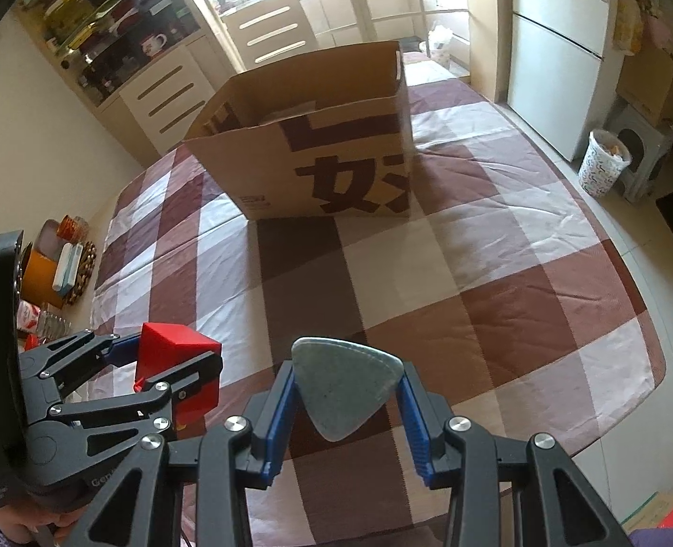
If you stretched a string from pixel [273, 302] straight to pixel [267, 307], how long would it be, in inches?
0.3 in.
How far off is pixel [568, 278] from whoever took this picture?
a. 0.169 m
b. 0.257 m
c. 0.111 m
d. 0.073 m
b
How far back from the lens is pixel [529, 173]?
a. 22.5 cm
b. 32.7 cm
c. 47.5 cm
b
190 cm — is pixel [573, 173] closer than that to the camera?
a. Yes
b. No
a
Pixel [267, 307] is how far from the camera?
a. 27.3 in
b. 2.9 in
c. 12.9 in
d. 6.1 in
c
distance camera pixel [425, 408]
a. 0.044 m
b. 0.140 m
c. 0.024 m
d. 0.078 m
d
